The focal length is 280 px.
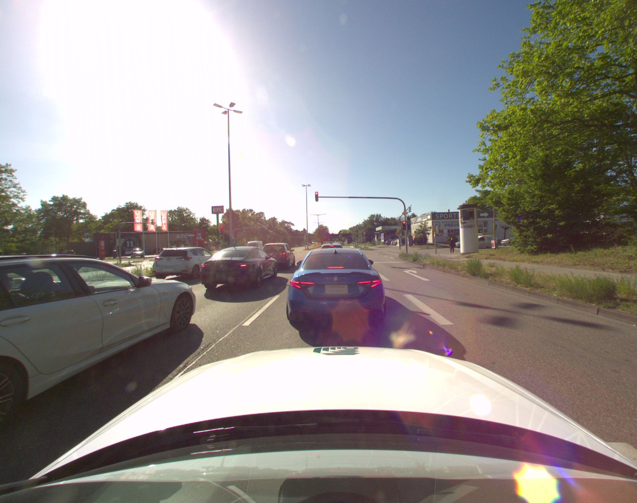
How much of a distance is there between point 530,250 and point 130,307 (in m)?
17.8

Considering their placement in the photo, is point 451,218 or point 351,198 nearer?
point 351,198

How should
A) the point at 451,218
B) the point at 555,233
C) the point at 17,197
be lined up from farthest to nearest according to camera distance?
the point at 451,218
the point at 17,197
the point at 555,233

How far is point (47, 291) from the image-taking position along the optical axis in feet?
13.2

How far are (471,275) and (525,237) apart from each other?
627 centimetres

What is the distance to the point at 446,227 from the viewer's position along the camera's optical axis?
53.5 m

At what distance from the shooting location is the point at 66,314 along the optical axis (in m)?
3.01

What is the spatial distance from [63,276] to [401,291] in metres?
7.57

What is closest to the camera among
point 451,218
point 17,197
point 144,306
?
point 144,306

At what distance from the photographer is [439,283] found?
9.95 meters

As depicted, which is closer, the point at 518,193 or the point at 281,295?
the point at 281,295

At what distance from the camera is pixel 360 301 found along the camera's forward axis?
4589 millimetres

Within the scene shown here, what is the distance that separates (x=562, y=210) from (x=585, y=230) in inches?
70.6

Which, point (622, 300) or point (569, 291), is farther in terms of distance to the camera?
point (569, 291)

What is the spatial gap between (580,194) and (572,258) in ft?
10.3

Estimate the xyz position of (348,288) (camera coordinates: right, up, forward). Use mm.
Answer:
(513, -608, 4700)

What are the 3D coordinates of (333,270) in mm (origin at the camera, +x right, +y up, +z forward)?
(272, -321, 4809)

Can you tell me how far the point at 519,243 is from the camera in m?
15.6

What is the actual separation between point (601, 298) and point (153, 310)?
8.75 m

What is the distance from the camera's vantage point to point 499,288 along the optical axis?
872cm

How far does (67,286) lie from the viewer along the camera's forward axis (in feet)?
10.6

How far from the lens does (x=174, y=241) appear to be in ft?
245

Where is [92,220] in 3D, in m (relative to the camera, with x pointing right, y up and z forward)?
(-64.54, 8.78, 82.58)
